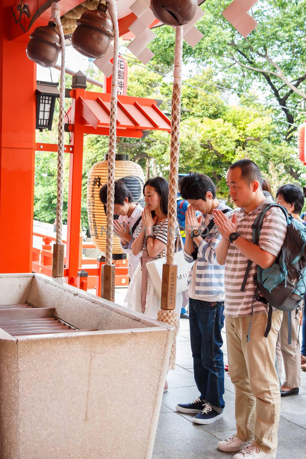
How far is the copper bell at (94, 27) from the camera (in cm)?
229.5
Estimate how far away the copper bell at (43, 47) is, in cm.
274.6
